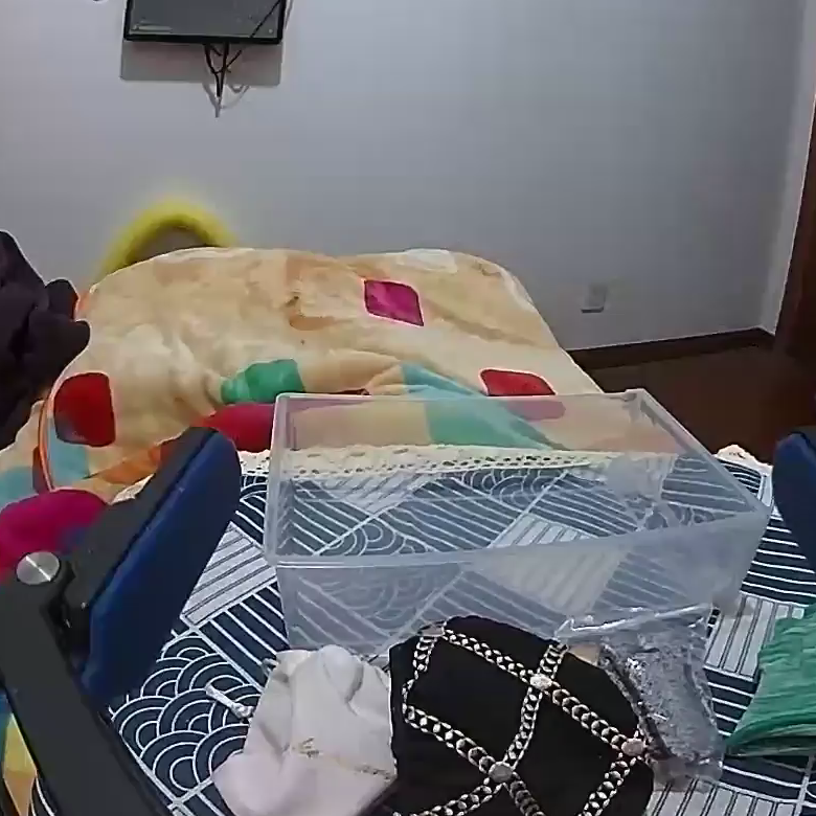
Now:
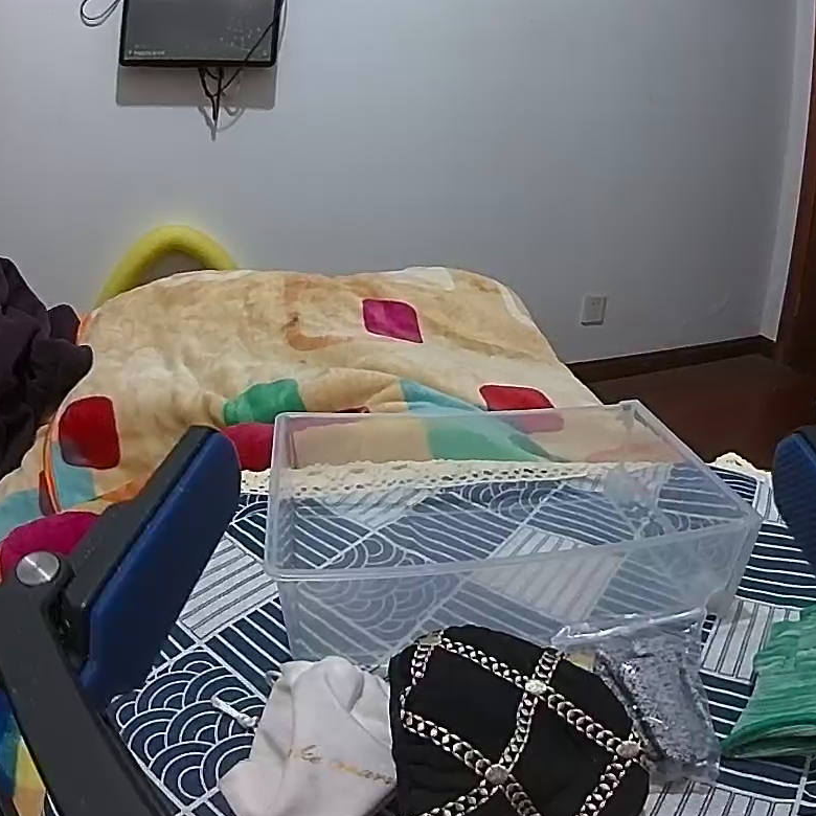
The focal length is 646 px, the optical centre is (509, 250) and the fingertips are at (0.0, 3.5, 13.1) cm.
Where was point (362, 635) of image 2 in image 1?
[361, 624]
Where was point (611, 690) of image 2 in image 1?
[616, 686]
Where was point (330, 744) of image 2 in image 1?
[328, 737]
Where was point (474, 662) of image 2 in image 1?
[478, 655]
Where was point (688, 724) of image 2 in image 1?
[693, 721]
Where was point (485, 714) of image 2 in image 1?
[489, 709]
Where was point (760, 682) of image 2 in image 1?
[764, 680]
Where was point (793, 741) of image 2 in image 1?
[797, 740]
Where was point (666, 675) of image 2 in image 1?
[671, 671]
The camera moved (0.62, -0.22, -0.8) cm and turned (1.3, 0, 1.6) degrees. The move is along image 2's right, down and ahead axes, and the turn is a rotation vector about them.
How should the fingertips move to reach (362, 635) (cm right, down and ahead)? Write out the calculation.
Match in image 1: (361, 624)
Lens distortion: too large to triangulate
Depth by eye ≈ 26.2 cm
Right of the camera ≈ -7.0 cm
Down from the camera ≈ 18.3 cm
Offset = (right, down, depth) - fingertips = (-7.0, 18.3, 26.2) - (0.0, 3.5, 13.1) = (-7.0, 14.8, 13.1) cm
Between the fingers? no
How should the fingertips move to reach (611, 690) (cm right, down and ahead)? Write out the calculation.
Match in image 1: (616, 686)
Lens distortion: too large to triangulate
Depth by eye ≈ 22.1 cm
Right of the camera ≈ 4.3 cm
Down from the camera ≈ 18.4 cm
Offset = (right, down, depth) - fingertips = (4.3, 18.4, 22.1) - (0.0, 3.5, 13.1) = (4.3, 14.9, 9.0) cm
Between the fingers? no
